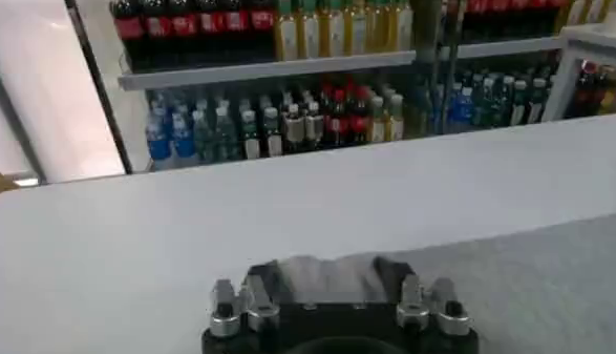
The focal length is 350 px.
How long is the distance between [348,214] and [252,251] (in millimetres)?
84

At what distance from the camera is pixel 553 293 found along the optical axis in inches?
8.18

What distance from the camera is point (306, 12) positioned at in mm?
1017

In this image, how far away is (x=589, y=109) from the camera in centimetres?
135.9

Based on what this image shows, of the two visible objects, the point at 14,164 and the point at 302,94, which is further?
the point at 14,164

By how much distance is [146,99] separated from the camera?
1267 millimetres

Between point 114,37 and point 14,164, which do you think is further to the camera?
point 14,164

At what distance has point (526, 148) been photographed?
37.2cm

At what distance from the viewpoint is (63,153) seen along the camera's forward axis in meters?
1.667

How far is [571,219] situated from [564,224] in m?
0.011

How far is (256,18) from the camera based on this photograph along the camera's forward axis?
3.236 ft

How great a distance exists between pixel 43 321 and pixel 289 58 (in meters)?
0.963

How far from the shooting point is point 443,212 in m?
0.280

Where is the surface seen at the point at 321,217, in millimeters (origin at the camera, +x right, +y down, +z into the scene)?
(11, 33, 280)

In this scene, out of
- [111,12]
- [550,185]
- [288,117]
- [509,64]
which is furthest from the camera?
[509,64]

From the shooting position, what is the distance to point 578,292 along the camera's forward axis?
20.8 cm

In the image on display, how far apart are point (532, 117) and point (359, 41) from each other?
0.756 meters

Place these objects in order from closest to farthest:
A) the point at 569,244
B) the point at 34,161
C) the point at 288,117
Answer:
the point at 569,244
the point at 288,117
the point at 34,161

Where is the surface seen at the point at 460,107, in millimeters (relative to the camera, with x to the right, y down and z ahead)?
(540, -245, 1234)

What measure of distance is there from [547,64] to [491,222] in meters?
1.461

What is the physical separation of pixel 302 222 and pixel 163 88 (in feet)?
3.813

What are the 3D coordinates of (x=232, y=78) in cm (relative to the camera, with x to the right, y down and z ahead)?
(-22.0, -28.7, 101.7)
